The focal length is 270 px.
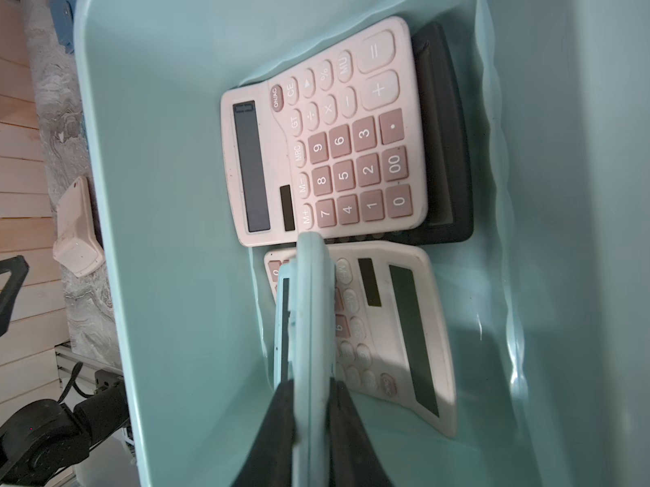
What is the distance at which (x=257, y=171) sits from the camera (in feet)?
0.695

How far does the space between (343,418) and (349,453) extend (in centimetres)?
1.1

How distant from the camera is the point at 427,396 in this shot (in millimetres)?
167

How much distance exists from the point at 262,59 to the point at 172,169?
0.324ft

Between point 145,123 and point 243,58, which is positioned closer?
point 145,123

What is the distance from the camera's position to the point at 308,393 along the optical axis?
7.8 cm

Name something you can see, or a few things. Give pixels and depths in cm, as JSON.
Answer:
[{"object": "white calculator", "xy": [399, 337], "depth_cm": 17.0}, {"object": "black calculator", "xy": [445, 126], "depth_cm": 16.0}, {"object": "pink calculator", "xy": [319, 139], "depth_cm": 18.8}]

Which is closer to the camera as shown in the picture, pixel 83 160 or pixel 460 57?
pixel 460 57

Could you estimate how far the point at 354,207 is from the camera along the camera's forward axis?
0.183 metres

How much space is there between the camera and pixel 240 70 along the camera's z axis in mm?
202

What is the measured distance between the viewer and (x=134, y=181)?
161mm

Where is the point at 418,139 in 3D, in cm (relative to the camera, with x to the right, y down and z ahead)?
(5.4, -5.7, 16.2)

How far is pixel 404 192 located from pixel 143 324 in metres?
0.176

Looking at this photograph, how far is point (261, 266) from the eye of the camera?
0.792 ft

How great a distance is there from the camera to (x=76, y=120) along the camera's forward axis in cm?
45.1

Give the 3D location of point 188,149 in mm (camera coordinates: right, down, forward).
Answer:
(-100, -64, 194)

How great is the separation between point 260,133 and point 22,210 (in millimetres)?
679

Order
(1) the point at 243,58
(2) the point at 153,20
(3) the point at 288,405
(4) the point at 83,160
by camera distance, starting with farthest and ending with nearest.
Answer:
(4) the point at 83,160, (1) the point at 243,58, (2) the point at 153,20, (3) the point at 288,405
